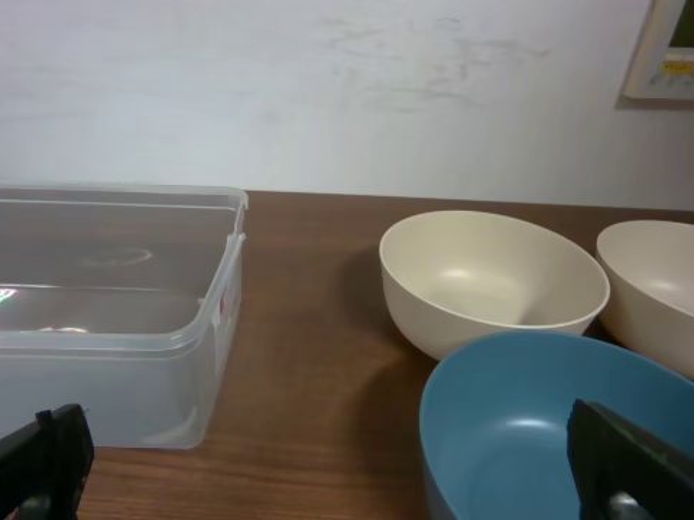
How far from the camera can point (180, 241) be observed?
0.389m

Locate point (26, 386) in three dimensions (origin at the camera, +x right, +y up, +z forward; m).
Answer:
(-0.172, -0.068, 0.239)

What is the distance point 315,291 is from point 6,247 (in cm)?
27.3

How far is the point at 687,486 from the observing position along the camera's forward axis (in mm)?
67

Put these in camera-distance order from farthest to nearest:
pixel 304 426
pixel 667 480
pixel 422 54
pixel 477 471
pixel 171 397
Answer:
1. pixel 422 54
2. pixel 304 426
3. pixel 477 471
4. pixel 171 397
5. pixel 667 480

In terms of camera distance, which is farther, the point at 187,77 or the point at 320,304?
the point at 187,77

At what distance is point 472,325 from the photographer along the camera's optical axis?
297 mm

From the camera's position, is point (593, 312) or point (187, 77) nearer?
point (593, 312)

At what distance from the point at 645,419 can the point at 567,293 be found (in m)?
0.122

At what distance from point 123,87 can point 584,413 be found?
0.620 metres

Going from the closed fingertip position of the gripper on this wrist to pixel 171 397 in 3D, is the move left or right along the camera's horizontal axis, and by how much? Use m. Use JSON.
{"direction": "left", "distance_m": 0.090}

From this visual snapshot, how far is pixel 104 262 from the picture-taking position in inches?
15.70

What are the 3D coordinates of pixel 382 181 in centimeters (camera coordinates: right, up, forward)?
(4.6, 10.4, 62.4)

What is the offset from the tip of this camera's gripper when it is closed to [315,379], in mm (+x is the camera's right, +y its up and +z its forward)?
(-16, -50, 239)

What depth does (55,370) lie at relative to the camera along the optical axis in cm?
23.3

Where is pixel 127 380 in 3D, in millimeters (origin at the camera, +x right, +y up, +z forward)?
(-116, -64, 240)

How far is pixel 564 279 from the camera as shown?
389 mm

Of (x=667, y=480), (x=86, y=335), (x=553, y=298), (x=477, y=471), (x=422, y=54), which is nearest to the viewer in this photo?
(x=667, y=480)

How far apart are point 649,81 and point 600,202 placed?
6.19 inches

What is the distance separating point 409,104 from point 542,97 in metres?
0.155

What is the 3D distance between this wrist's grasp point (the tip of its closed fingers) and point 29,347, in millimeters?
196

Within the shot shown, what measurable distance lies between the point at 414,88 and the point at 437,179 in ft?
0.398

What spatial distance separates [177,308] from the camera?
39.3 cm

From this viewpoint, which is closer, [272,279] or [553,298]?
[553,298]

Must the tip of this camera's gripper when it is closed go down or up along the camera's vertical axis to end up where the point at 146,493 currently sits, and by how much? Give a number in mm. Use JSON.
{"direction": "down", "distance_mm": 95}

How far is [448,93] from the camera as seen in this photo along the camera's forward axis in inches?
22.19

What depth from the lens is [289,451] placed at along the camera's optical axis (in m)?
0.282
